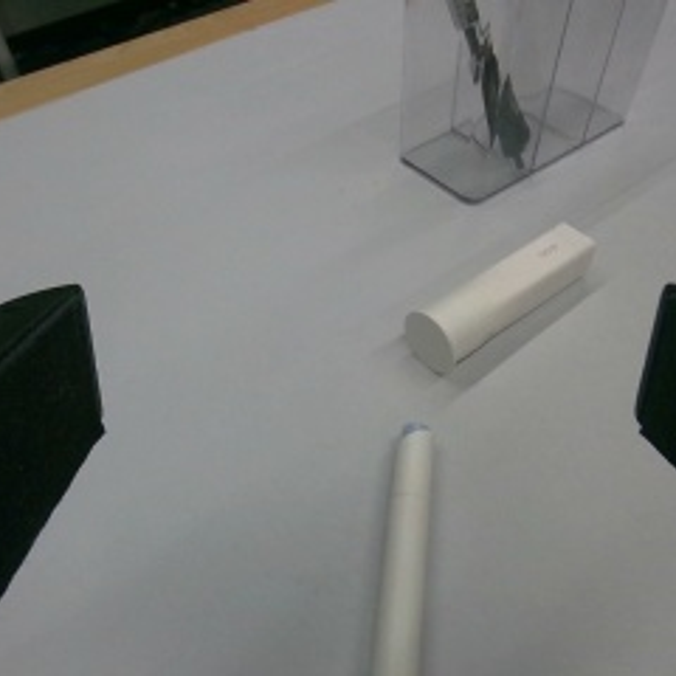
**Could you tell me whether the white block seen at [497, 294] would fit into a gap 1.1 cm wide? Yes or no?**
No.

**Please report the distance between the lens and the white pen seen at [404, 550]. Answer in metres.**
0.187 m.

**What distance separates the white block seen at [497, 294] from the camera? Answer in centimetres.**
24.1 cm.

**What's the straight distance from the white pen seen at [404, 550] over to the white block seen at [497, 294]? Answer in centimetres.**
10.7 cm.

